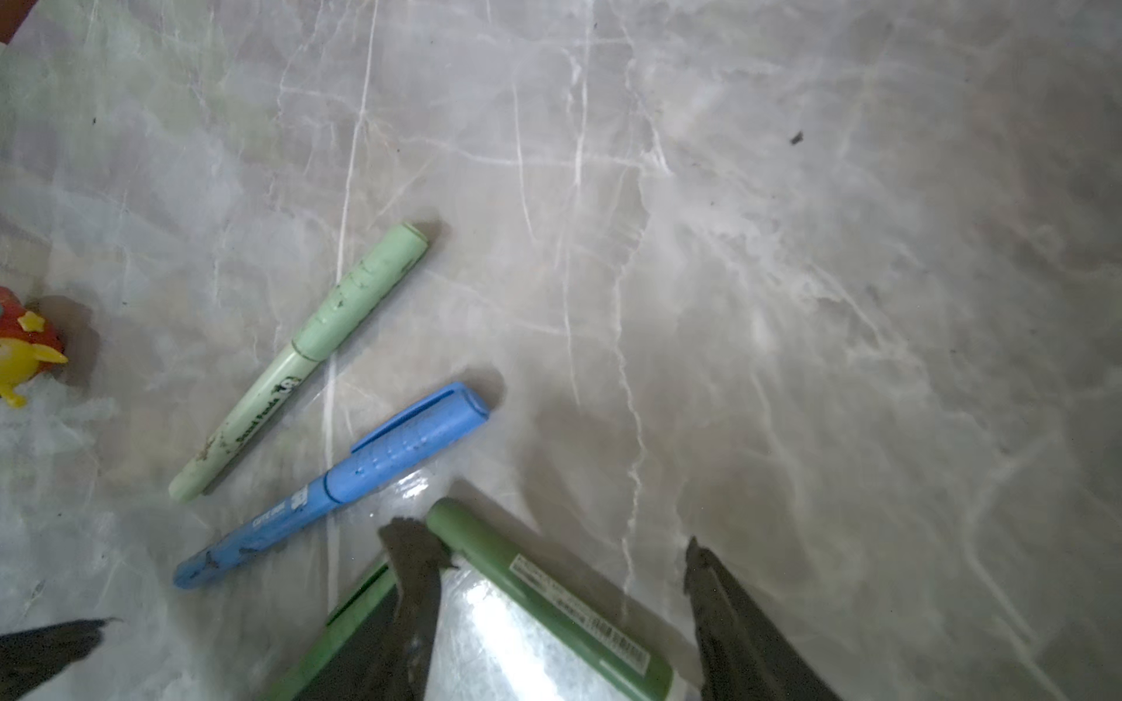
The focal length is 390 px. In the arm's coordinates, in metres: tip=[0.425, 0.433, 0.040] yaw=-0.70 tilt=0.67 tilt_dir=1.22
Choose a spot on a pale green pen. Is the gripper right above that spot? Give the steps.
Pale green pen: at (383, 266)
Spot straight below the gripper: (577, 542)
Gap right in the image ≈ -0.065 m
Gap up in the image ≈ 0.083 m
Image right, in the arm's axes = (cos(yaw), sin(yaw)) = (cos(-0.70), sin(-0.70)) = (0.765, -0.644)
Image up, in the arm's axes = (-sin(yaw), cos(yaw)) = (0.644, 0.765)
Move = gap right · image right + gap up · image up = -0.065 · (0.765, -0.644) + 0.083 · (0.644, 0.765) = (0.004, 0.105) m
New position = tip + move = (0.425, 0.433) + (0.004, 0.105) = (0.429, 0.538) m
Distance to move = √(0.004² + 0.105²) = 0.105 m
Lined up (within 0.02 m)? 0.105 ≥ 0.02, so no
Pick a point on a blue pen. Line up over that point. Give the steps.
Blue pen: at (450, 412)
Spot straight below the gripper: (577, 542)
Gap right in the image ≈ -0.037 m
Gap up in the image ≈ 0.037 m
Image right, in the arm's axes = (cos(yaw), sin(yaw)) = (cos(-0.70), sin(-0.70)) = (0.765, -0.644)
Image up, in the arm's axes = (-sin(yaw), cos(yaw)) = (0.644, 0.765)
Move = gap right · image right + gap up · image up = -0.037 · (0.765, -0.644) + 0.037 · (0.644, 0.765) = (-0.004, 0.052) m
New position = tip + move = (0.425, 0.433) + (-0.004, 0.052) = (0.421, 0.485) m
Distance to move = √((-0.004)² + 0.052²) = 0.052 m
Already lined up (within 0.02 m)? 0.052 ≥ 0.02, so no
